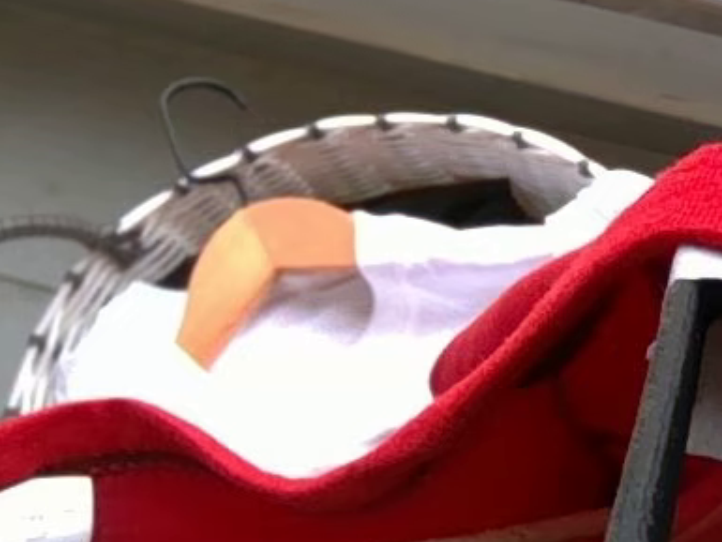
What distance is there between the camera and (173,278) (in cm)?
76.3

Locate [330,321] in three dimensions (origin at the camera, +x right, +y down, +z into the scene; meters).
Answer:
(-0.013, 0.028, 0.715)

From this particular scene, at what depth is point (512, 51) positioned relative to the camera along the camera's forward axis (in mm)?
951

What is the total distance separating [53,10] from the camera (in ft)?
3.91

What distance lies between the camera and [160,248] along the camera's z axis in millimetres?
745

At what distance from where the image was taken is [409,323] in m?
0.69

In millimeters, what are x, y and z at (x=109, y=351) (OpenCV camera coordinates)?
(-128, 43, 713)

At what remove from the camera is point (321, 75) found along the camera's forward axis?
111.3 cm

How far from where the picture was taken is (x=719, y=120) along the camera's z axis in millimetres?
943

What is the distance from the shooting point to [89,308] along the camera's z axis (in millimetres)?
733

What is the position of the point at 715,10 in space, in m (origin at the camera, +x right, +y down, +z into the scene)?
(0.231, -0.173, 0.771)

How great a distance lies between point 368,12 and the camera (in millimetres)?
980
